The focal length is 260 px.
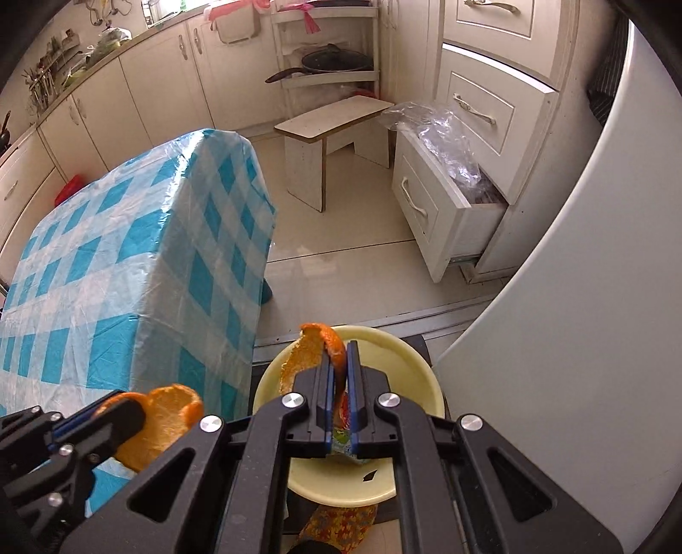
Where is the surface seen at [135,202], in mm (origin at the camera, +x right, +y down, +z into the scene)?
(-232, -94, 218)

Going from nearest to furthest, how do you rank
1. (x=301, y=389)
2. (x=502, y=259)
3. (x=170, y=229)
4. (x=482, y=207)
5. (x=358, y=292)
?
(x=301, y=389)
(x=170, y=229)
(x=482, y=207)
(x=502, y=259)
(x=358, y=292)

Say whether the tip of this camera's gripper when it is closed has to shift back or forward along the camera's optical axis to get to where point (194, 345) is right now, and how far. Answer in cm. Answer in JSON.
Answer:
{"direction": "forward", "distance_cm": 8.7}

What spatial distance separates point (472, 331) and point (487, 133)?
0.34 meters

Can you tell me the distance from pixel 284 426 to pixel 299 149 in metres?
0.75

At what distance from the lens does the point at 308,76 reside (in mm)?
719

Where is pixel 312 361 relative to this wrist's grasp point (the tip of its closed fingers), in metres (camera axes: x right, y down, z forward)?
(-0.015, 0.001, -0.003)

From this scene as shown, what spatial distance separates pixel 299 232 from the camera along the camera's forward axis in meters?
0.76

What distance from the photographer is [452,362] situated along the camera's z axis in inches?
14.71

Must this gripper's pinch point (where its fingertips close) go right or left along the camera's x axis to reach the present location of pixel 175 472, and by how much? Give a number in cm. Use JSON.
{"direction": "left", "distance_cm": 4.5}

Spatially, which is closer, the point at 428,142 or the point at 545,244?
the point at 545,244

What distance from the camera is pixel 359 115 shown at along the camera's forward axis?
0.65 metres

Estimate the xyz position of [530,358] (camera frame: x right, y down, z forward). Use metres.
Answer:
(0.182, 0.070, 0.198)

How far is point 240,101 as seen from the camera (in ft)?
3.05

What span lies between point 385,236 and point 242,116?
938mm

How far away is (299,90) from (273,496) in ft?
3.60

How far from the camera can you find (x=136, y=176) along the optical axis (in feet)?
0.83

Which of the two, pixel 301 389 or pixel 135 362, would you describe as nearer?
pixel 301 389

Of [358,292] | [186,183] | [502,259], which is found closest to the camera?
[186,183]

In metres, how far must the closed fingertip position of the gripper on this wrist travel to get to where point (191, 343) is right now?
0.16

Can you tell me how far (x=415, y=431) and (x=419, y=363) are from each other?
0.790 ft

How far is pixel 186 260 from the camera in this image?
0.23 m

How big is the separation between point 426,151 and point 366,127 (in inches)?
18.57

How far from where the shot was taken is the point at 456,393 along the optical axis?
0.37m

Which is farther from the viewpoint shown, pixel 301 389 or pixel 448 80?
pixel 448 80

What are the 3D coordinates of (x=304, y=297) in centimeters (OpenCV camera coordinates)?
(-8.9, 2.9, 64.1)

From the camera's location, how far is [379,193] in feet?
2.71
